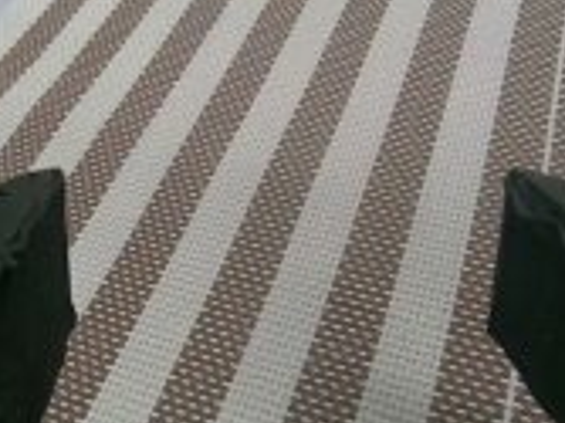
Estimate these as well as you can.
How far from point (11, 329) is point (407, 336)?
a. 8.1 cm
b. 4.5 cm
Answer: a
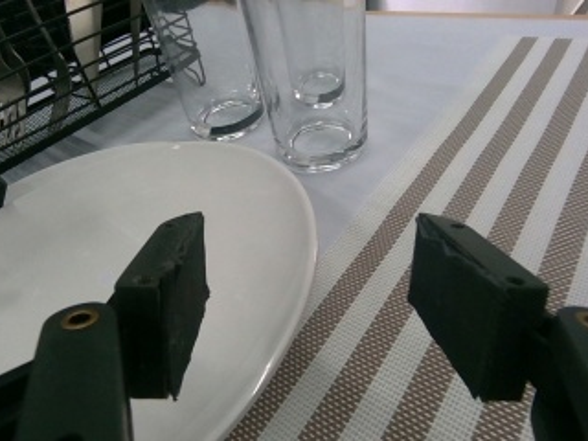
How far from point (346, 111) is point (113, 155)?
a. 15.3 cm
b. 9.0 cm
Answer: a
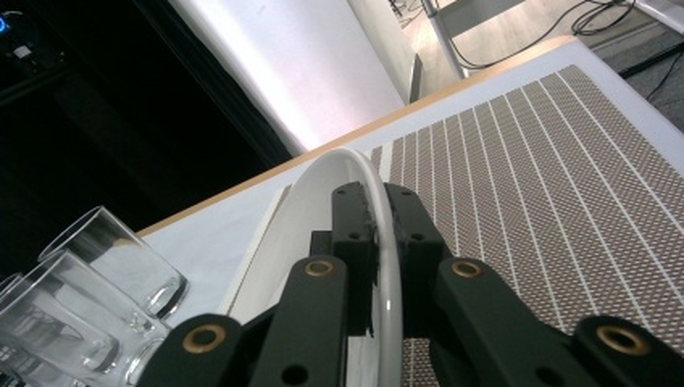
How far from point (389, 73) is point (312, 136)?
a. 56.8 cm
b. 36.1 cm
c. 89.3 cm
d. 23.0 cm
Answer: a
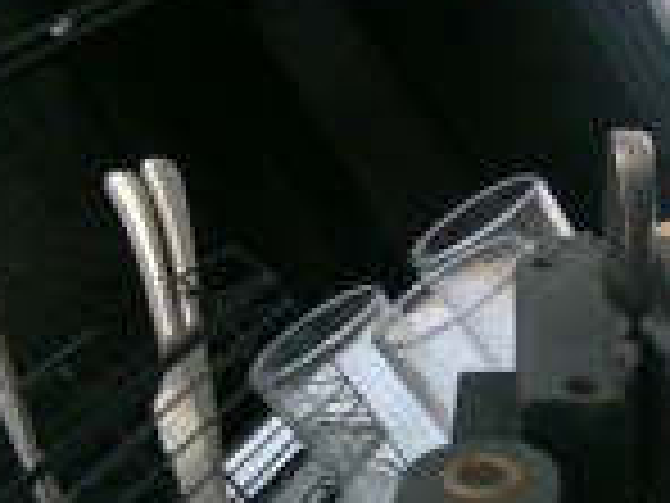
How far from point (423, 156) is point (378, 450)?
a. 74.2 cm
b. 39.5 cm
c. 139.4 cm
Answer: c
